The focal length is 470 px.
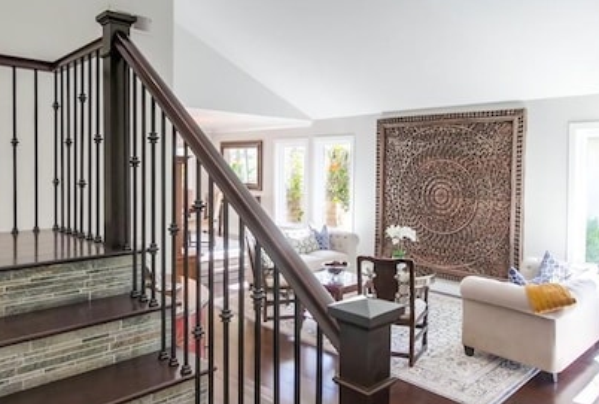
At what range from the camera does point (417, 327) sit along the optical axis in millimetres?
4740

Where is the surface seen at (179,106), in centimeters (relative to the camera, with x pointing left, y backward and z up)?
(43, -172, 35)

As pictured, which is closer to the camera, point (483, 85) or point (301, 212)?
point (483, 85)

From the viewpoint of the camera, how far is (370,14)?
4.77 metres

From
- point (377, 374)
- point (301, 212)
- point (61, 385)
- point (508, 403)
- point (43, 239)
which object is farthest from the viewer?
point (301, 212)

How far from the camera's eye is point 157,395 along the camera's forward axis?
1.65 m

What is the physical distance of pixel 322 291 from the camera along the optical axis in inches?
49.1

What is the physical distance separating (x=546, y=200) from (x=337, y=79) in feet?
10.3

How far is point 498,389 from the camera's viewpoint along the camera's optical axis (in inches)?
144

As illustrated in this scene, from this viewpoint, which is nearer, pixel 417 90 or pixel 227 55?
pixel 417 90

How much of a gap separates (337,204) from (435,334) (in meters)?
3.43

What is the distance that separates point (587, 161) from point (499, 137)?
1033 mm

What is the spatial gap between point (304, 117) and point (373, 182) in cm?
179

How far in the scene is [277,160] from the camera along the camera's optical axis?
8.97 meters

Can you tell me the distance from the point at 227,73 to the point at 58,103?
14.7 feet

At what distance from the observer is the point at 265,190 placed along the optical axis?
918cm

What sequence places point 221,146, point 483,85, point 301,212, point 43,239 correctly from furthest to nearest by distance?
point 221,146 > point 301,212 > point 483,85 > point 43,239

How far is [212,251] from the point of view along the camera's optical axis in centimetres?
153

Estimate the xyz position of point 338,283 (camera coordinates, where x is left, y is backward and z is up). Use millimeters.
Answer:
(-428, -4905, -858)

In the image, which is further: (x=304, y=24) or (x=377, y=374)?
(x=304, y=24)

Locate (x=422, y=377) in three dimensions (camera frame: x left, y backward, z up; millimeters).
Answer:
(-1056, -3940, -1495)

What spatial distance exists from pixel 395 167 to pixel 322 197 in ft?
5.72

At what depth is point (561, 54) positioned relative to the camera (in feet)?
14.6
